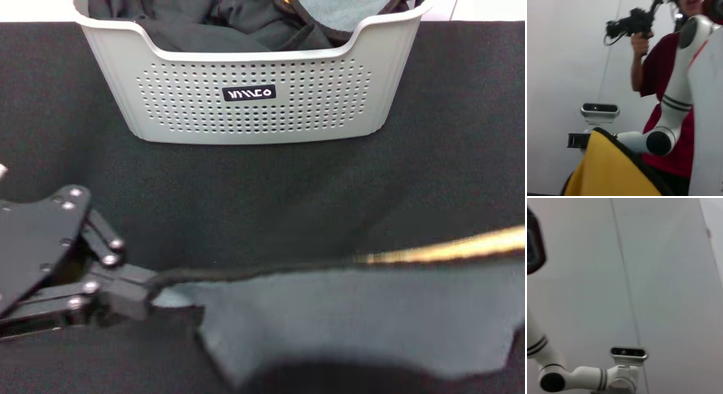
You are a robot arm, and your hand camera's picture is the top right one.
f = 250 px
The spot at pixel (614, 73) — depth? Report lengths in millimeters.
1359 millimeters
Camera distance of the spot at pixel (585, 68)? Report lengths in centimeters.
126.7 centimeters
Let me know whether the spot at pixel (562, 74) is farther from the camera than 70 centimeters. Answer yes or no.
Yes
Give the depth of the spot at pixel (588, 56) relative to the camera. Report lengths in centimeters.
127.1 centimeters
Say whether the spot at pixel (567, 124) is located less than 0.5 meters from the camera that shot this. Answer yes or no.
No
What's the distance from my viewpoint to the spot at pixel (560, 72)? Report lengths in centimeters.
119.7 centimeters
